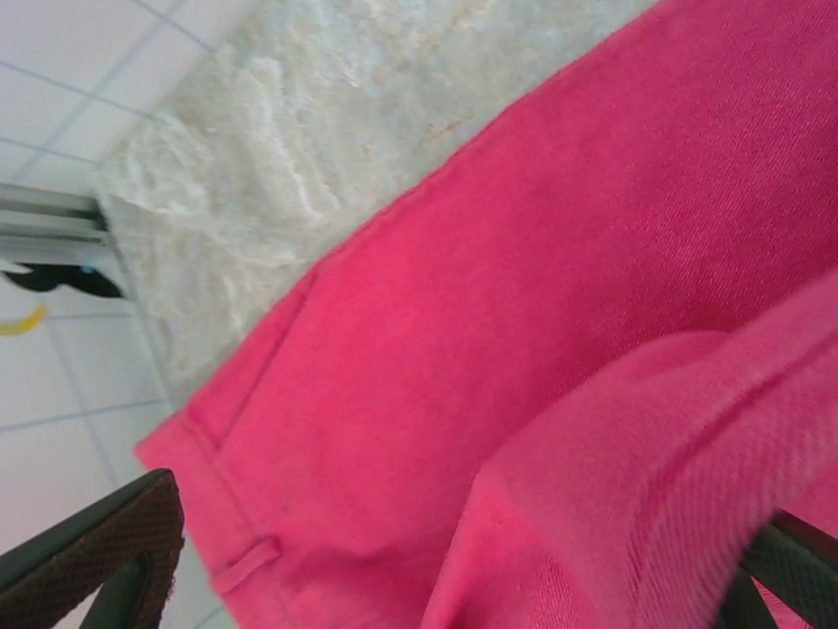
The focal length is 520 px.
[INFO] fingertip-to-cloth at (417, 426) distance: 186 mm
